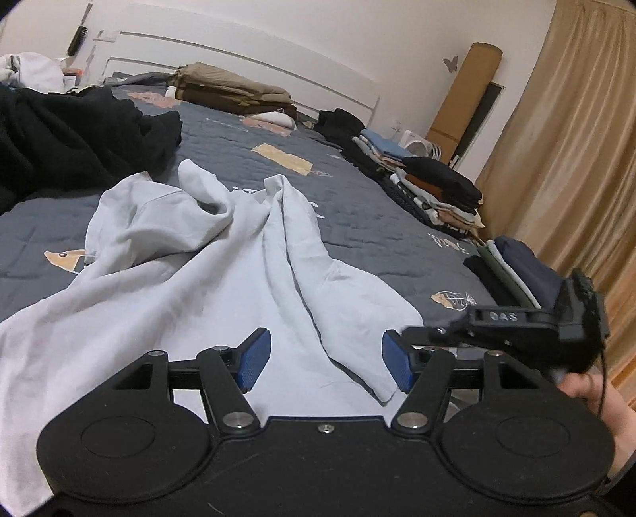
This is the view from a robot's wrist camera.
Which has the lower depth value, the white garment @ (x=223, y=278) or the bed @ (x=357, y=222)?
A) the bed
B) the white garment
B) the white garment
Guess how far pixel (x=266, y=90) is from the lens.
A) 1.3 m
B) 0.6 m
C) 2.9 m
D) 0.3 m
A) 1.3 m
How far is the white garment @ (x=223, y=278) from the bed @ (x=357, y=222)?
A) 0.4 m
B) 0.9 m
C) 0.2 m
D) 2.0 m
A) 0.4 m
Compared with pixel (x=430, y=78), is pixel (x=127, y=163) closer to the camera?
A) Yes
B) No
A) Yes
